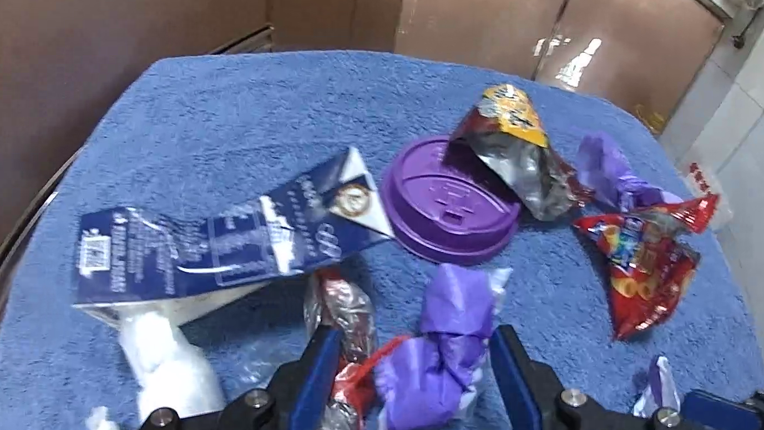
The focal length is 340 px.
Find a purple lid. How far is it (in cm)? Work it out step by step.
Pixel: (449, 208)
Edge pixels: (396, 157), (494, 254)
Size in pixels = √((494 − 396)² + (254 − 157)²) = 138 px
Real size ≈ 7.4 cm
Distance from the camera = focal length × real size ÷ size in pixels = 340 × 7.4 ÷ 138 = 18.2 cm
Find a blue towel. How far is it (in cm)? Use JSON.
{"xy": [202, 133], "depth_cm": 19.6}
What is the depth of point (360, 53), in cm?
28.5
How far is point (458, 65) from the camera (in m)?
0.303
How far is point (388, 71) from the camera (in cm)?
27.4
